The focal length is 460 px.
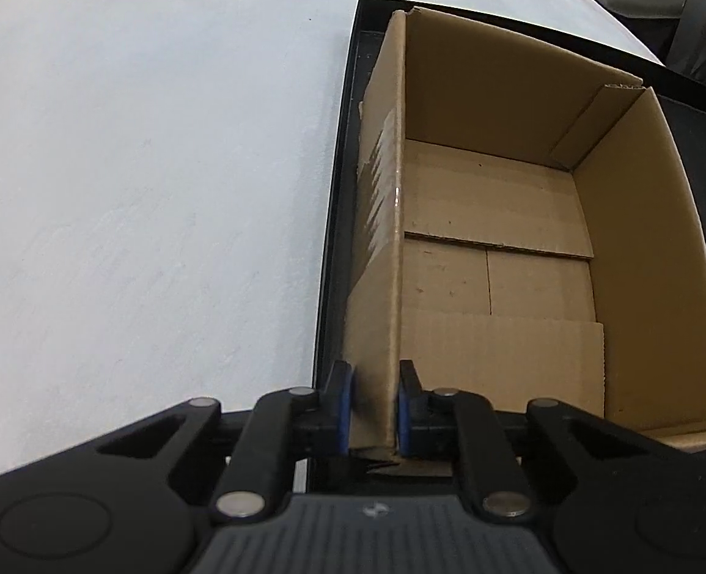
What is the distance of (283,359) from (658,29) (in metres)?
0.757

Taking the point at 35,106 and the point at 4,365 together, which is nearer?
the point at 4,365

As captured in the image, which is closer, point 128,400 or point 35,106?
point 128,400

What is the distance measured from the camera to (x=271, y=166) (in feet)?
0.922

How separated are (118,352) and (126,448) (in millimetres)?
170

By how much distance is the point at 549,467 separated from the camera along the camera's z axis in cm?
7.8

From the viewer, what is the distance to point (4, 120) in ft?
0.934

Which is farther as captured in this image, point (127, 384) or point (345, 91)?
point (345, 91)

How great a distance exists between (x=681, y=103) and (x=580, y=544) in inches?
18.84

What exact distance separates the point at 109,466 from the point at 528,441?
85 mm

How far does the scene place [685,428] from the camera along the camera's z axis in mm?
161

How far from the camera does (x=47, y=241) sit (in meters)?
0.248

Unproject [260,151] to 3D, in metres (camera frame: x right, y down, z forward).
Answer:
(-0.061, -0.088, 0.285)

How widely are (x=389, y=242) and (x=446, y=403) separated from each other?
0.063m

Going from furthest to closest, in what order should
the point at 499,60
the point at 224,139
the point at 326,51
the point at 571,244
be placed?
the point at 326,51, the point at 224,139, the point at 571,244, the point at 499,60

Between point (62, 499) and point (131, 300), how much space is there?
203 mm

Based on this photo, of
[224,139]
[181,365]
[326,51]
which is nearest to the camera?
[181,365]

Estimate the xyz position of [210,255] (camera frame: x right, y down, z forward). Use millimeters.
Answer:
(-82, -17, 254)

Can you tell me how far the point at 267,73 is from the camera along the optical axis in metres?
0.314

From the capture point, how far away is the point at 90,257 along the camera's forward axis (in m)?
0.247

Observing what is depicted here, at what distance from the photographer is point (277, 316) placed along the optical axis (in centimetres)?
24.4

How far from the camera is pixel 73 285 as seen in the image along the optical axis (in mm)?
239

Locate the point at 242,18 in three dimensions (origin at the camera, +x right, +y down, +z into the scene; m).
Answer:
(-0.100, -0.233, 0.341)
